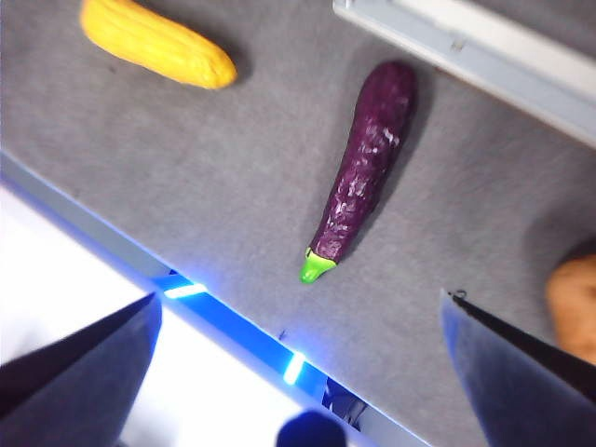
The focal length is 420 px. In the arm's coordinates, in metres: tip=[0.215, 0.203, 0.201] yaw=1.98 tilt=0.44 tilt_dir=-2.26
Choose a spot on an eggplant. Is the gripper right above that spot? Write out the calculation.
Eggplant: pixel (363, 172)
Spot straight below the gripper: (354, 260)
Error right in the picture ≈ 0.009 m
Error up in the picture ≈ 0.063 m
Picture right, in the arm's axes = (cos(yaw), sin(yaw)) = (cos(1.98), sin(1.98)) = (-0.398, 0.917)
Picture up, in the arm's axes = (-sin(yaw), cos(yaw)) = (-0.917, -0.398)
Move = error right × picture right + error up × picture up = 0.009 × (-0.398, 0.917) + 0.063 × (-0.917, -0.398) = (-0.061, -0.017) m
Target = tip + move = (0.215, 0.203) + (-0.061, -0.017) = (0.154, 0.186) m
Length of the move = √((-0.061)² + (-0.017)²) = 0.063 m
Lined up (within 0.02 m)? 0.063 ≥ 0.02, so no
